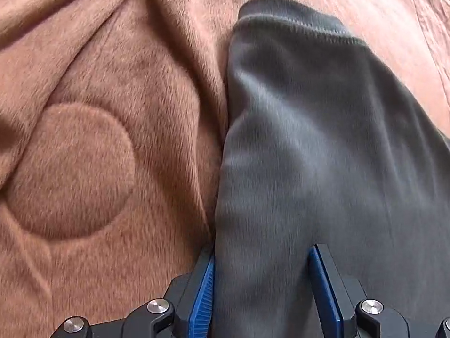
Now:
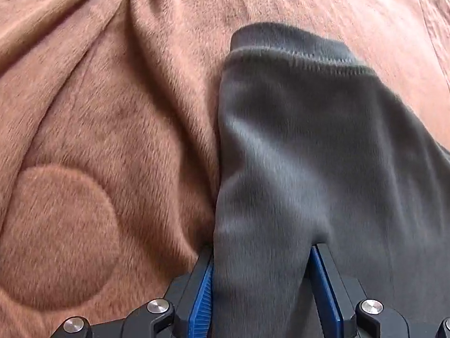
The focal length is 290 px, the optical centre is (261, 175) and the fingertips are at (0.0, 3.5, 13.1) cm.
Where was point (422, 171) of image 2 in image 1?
[414, 138]
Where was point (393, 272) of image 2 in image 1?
[392, 229]
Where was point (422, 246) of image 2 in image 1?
[418, 209]
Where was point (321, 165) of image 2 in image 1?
[319, 117]
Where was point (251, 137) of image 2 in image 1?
[256, 86]
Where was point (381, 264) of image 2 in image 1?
[379, 219]
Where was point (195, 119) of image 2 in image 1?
[209, 70]
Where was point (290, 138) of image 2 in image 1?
[291, 90]
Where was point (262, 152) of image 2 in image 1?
[266, 99]
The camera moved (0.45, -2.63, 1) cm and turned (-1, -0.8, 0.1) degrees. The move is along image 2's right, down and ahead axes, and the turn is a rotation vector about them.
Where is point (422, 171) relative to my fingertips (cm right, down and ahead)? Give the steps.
Match in image 1: (414, 138)
Lens distortion: too large to triangulate
Depth ≈ 16.4 cm
Right of the camera ≈ 10.2 cm
Down from the camera ≈ -0.2 cm
Offset = (right, down, depth) - fingertips = (10.2, -0.2, 16.4) - (0.0, 3.5, 13.1) = (10.2, -3.7, 3.3) cm
Is that point where the fingertips would close? no
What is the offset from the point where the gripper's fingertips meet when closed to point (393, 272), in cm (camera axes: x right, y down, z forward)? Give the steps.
Match in image 1: (392, 229)
Lens distortion: too large to triangulate
Depth ≈ 13.9 cm
Right of the camera ≈ 7.1 cm
Down from the camera ≈ 5.3 cm
Offset = (right, down, depth) - fingertips = (7.1, 5.3, 13.9) - (0.0, 3.5, 13.1) = (7.1, 1.8, 0.8) cm
Is that point where the fingertips would close? no
